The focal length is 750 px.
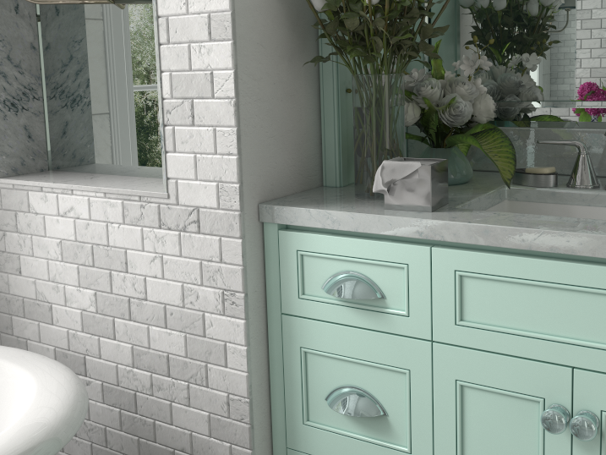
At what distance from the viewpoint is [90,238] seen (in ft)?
6.91

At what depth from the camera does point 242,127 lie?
1.76 m

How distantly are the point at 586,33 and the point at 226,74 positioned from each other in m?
1.02

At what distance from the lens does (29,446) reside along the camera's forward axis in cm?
152

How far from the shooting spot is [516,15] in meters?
2.10

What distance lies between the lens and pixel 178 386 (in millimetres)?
2016

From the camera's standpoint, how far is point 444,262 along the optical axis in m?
1.60

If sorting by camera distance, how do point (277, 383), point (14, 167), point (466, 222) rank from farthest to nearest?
point (14, 167) > point (277, 383) > point (466, 222)

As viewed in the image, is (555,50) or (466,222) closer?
(466,222)

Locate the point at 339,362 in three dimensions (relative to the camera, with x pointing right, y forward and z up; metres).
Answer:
(0.09, 1.81, -0.32)

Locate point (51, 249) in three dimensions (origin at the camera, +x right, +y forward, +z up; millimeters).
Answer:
(-734, 2211, -64)

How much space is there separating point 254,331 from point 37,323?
81cm

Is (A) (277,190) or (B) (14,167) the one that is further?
(B) (14,167)

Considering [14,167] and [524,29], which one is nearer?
[524,29]

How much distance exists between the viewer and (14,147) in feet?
7.61

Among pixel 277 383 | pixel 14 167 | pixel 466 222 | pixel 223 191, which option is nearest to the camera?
pixel 466 222

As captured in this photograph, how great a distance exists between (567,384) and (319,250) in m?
0.61

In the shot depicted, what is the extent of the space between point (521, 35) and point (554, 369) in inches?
40.8

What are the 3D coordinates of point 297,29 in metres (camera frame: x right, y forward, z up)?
(-0.02, 1.91, 0.51)

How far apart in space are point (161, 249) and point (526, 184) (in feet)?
3.17

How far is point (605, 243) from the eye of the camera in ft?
4.58

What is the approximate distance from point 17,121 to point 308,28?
0.99m

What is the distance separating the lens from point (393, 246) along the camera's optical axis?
1658 mm
